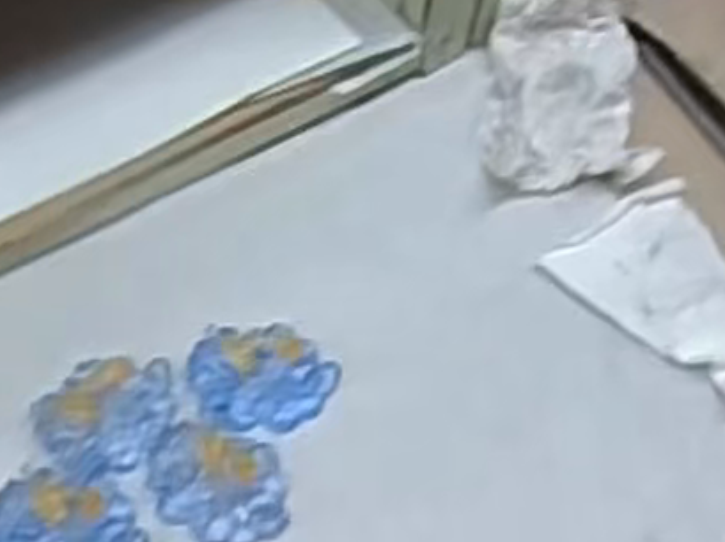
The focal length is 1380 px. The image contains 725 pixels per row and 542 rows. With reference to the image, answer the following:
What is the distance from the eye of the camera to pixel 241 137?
0.394 meters

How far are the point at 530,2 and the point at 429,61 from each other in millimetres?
34

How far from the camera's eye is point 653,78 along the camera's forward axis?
442mm

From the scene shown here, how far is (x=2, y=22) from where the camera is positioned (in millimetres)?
458

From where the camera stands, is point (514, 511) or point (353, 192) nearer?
point (514, 511)

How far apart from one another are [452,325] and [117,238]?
0.096m

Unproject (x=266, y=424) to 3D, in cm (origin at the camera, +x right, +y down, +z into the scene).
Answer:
(-2.5, 4.0, 35.6)

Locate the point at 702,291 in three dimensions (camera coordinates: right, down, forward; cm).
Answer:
(9.2, 0.6, 38.9)

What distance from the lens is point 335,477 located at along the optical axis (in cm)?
34.8

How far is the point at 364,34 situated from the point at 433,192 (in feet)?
0.168

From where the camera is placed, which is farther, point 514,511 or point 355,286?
point 355,286

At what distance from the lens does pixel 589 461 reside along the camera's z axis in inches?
14.17

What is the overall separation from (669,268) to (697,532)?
0.080 meters

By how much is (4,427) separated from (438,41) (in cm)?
18.3

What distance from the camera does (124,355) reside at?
36.0 centimetres

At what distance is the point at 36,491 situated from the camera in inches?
13.02

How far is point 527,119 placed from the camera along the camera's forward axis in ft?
1.372

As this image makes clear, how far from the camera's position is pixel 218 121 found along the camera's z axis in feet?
1.273

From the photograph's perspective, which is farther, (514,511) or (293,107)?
(293,107)

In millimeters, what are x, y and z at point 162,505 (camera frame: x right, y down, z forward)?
(-49, 58, 336)

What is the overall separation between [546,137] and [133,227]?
0.124 m
